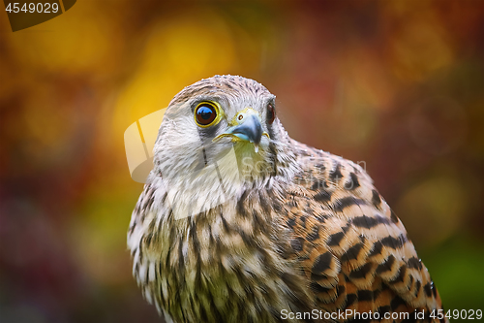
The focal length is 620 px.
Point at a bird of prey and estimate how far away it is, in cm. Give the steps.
Location: (267, 224)
Endpoints: (154, 163), (444, 320)
Span in pixels = sqrt((444 - 154)**2 + (320 - 163)**2) = 330 px
True span ~ 10.5 cm
Depth = focal length * true span / span in pixels = 620 * 10.5 / 330 = 19.7 cm
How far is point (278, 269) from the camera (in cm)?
19.3
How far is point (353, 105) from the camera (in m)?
0.265
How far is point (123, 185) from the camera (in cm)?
24.7
